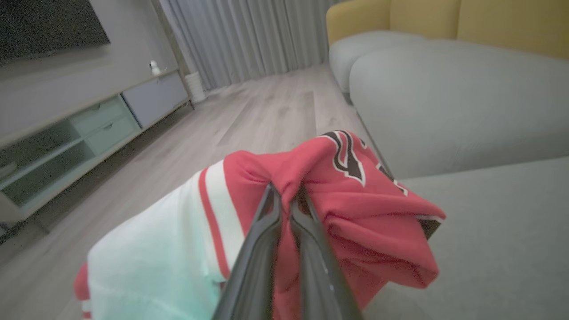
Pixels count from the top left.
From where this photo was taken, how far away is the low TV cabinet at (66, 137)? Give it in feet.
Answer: 4.3
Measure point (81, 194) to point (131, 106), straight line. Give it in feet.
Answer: 2.5
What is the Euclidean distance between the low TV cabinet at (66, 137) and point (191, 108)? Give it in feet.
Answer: 4.9
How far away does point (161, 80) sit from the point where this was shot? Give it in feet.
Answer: 6.8
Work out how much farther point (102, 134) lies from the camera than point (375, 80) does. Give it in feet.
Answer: 1.9
